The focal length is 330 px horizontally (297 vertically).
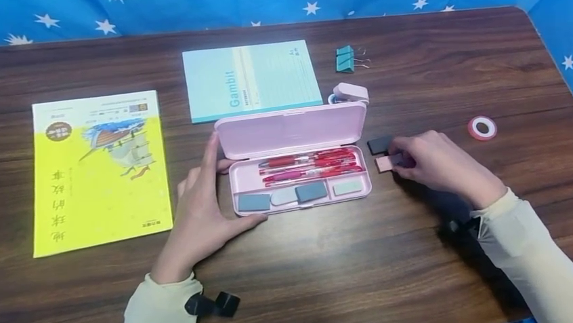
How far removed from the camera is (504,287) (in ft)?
1.448

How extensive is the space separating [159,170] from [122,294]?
0.593 feet

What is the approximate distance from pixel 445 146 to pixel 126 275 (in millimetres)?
454

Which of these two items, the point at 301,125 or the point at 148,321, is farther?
the point at 301,125

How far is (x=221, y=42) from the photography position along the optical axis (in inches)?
22.87

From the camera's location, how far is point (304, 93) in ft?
1.775

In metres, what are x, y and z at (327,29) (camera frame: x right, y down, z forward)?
(0.077, -0.276, 0.597)

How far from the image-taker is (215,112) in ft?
1.724

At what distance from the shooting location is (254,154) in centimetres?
48.5

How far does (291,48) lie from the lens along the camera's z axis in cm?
56.7

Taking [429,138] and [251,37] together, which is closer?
[429,138]

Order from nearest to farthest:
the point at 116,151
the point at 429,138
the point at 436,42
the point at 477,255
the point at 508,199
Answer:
the point at 508,199
the point at 429,138
the point at 477,255
the point at 116,151
the point at 436,42

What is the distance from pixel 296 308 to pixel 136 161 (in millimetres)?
320

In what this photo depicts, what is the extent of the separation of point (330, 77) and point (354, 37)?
4.50 inches

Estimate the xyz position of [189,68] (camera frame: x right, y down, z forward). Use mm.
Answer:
(-159, -170, 552)

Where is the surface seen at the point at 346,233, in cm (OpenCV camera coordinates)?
(8.9, 11.7, 47.5)

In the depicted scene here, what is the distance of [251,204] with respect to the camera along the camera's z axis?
0.479 meters

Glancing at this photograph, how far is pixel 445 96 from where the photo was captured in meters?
0.545

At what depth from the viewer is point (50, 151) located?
0.500 meters

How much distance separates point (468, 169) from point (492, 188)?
35 mm

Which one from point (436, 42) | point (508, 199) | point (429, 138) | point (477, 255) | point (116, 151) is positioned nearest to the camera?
point (508, 199)

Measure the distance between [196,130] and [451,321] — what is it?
1.574 ft

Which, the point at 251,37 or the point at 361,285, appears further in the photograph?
the point at 251,37
